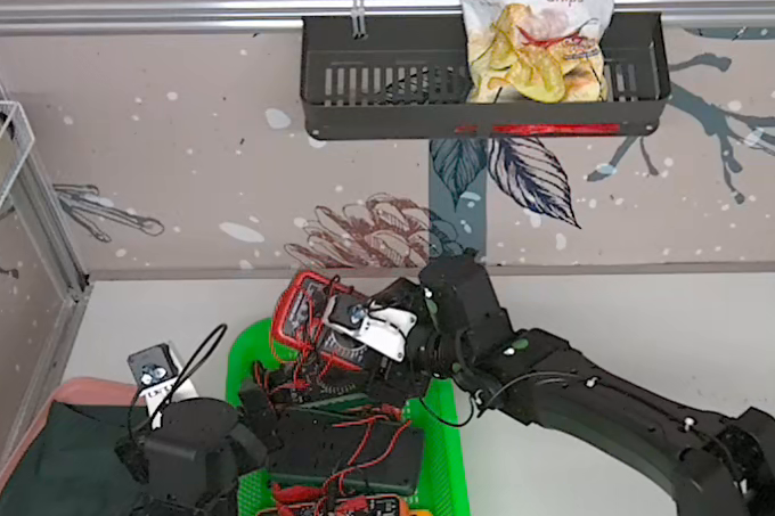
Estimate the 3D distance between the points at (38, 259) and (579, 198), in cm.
79.3
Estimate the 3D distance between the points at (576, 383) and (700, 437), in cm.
12.2
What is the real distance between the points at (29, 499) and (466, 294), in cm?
60.3
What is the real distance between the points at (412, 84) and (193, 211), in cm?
37.1
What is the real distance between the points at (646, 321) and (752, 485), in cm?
56.5
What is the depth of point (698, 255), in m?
1.26
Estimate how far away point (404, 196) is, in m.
1.20
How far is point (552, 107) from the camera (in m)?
0.88
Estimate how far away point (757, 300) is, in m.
1.20
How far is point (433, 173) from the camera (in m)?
1.17
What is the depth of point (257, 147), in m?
1.13
